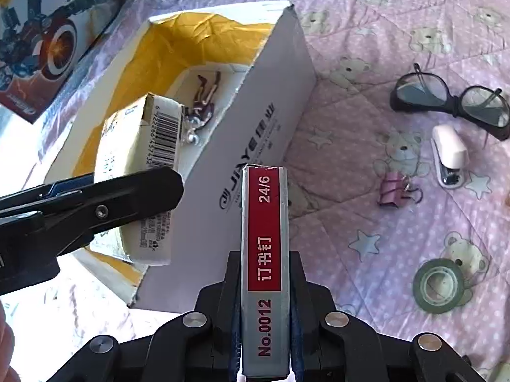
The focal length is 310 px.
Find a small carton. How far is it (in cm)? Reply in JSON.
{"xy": [265, 198], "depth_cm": 10.0}
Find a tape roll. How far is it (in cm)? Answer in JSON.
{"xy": [438, 283], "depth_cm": 22.4}
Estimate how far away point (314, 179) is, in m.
0.31
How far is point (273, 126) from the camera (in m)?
0.29
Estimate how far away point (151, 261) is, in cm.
12.4
